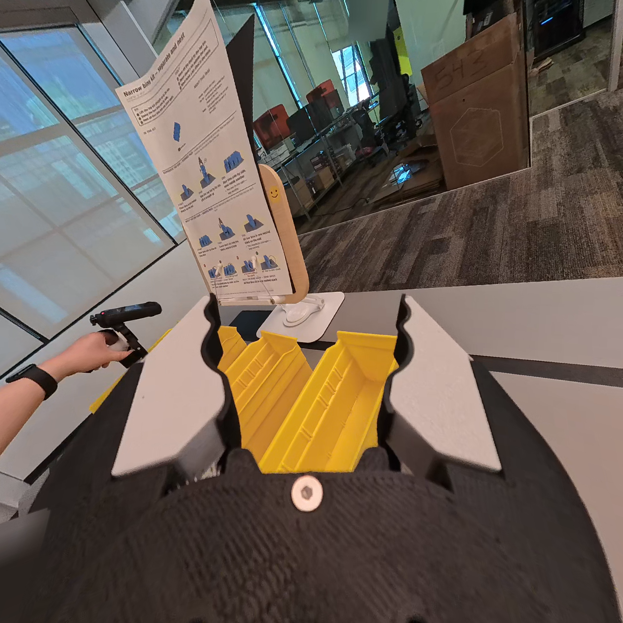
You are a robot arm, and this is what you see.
Is the distance from the camera to the instruction sheet at <202, 168> smaller than the distance from the camera to the grey table at <505, 320>?
Nope.
Is the distance from the camera to the point at <468, 400> smaller than the distance from the camera to the point at <464, 125>?
Yep.
Is the distance from the camera to the point at <551, 195> smaller than the distance from the camera to the point at <375, 85>?
Yep.
Is the distance from the camera to the point at <205, 316> smaller than the distance from the camera to the point at <525, 189>?
Yep.
What is the depth value of the point at <616, 28> (m)?
2.1 m.
dist the instruction sheet at <202, 168> to the grey table at <505, 320> (m)?
0.6 m.
Between the point at <525, 189> and the point at <464, 125>, what's the distance (m)?
0.7 m.
